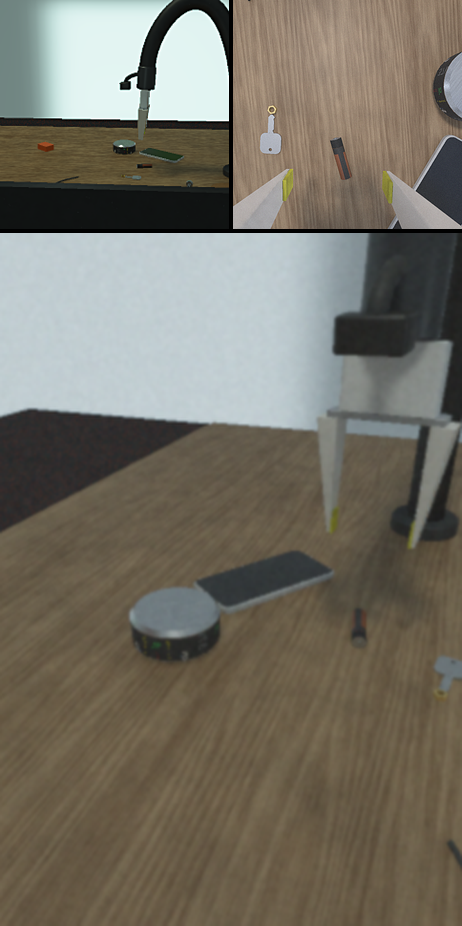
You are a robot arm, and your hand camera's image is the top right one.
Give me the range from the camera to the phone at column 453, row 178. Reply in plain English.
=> I'd estimate 0.258 metres.
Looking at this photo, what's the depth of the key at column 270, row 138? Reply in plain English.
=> 0.253 metres, roughly.
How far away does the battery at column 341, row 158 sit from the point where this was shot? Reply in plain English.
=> That's 0.246 metres.
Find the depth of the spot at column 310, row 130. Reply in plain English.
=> Around 0.258 metres.
